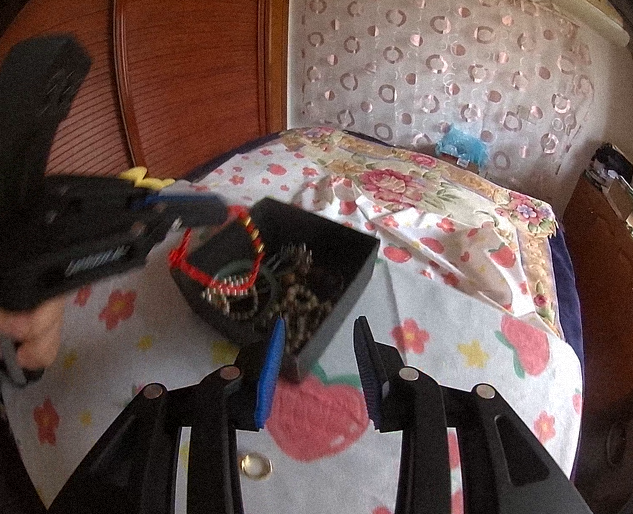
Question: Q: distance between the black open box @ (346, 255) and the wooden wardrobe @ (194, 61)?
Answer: 0.997m

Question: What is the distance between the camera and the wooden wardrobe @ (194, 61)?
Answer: 0.689m

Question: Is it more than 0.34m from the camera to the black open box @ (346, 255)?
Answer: no

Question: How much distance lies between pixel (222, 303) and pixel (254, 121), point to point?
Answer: 1.192m

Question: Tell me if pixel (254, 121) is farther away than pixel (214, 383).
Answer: yes

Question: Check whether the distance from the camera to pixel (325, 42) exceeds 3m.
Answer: no

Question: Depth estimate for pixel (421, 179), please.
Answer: 1.017m

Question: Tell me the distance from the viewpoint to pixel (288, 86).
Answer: 1.898m

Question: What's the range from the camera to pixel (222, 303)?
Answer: 0.213m

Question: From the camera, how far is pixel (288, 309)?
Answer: 0.199m

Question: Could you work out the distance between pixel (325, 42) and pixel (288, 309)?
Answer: 2.154m

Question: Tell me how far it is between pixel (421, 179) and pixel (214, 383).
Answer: 1.127m

